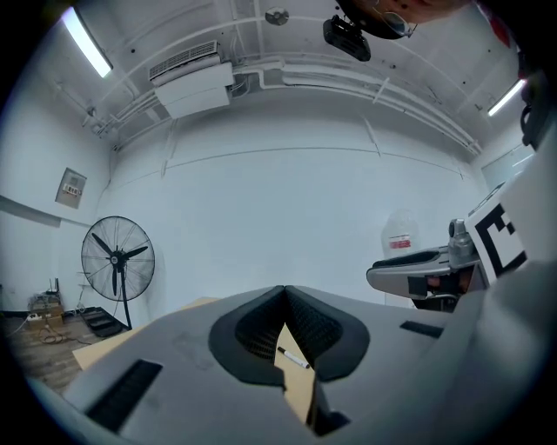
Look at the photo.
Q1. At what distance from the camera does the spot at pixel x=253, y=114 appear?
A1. about 53.6 inches

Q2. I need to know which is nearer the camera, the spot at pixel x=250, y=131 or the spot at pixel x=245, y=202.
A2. the spot at pixel x=245, y=202

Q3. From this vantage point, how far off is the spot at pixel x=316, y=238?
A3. about 39.8 inches

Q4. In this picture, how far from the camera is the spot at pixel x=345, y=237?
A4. about 39.8 inches

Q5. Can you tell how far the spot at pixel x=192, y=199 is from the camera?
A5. about 43.2 inches

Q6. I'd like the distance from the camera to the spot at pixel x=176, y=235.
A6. about 40.2 inches

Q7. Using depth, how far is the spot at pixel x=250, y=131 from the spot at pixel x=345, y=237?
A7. about 57.7 inches

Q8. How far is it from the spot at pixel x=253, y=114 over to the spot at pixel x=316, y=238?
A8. about 64.9 inches

